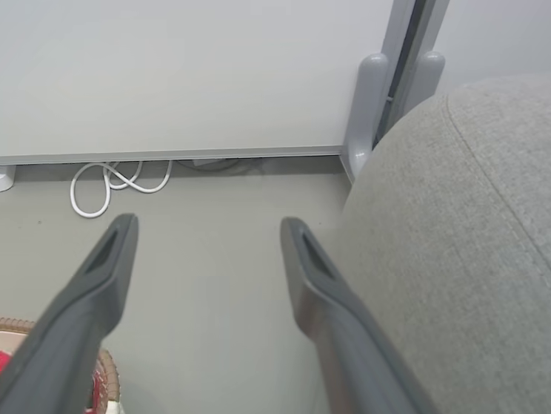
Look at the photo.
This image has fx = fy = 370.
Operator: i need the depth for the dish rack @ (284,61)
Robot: Not found
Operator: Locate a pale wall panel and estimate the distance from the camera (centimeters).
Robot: (75,47), 48.4 cm
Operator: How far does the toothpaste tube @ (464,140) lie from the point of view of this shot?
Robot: Not in view
